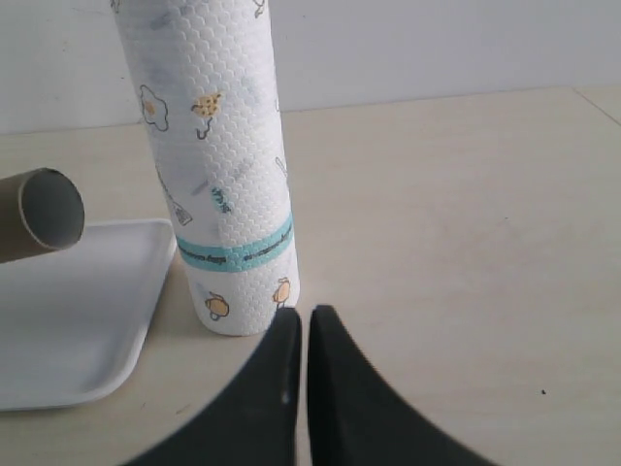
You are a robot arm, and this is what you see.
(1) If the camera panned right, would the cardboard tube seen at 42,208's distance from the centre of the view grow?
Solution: yes
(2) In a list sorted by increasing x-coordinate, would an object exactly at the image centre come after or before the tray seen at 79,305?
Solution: after
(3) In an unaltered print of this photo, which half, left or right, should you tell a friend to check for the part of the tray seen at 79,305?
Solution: left
